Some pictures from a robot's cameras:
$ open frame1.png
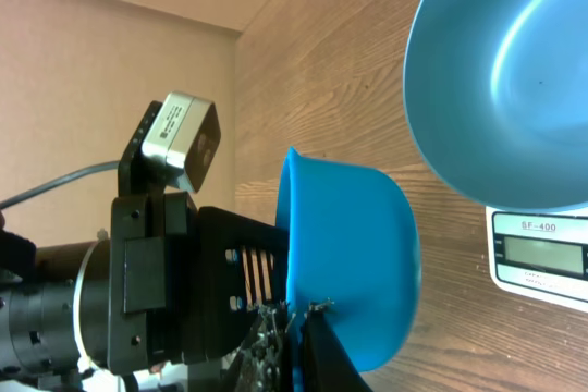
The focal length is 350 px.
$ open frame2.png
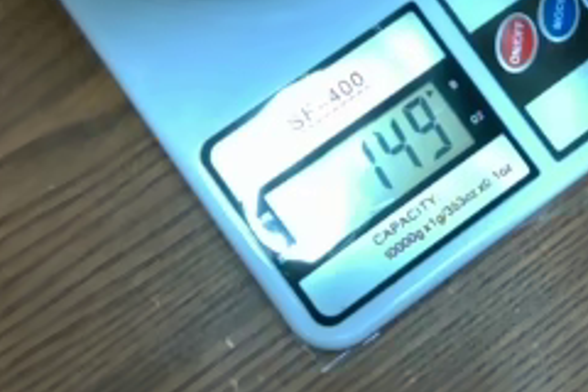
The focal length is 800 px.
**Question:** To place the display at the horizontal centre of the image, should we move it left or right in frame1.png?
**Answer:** Left.

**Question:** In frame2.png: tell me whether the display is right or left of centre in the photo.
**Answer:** Right.

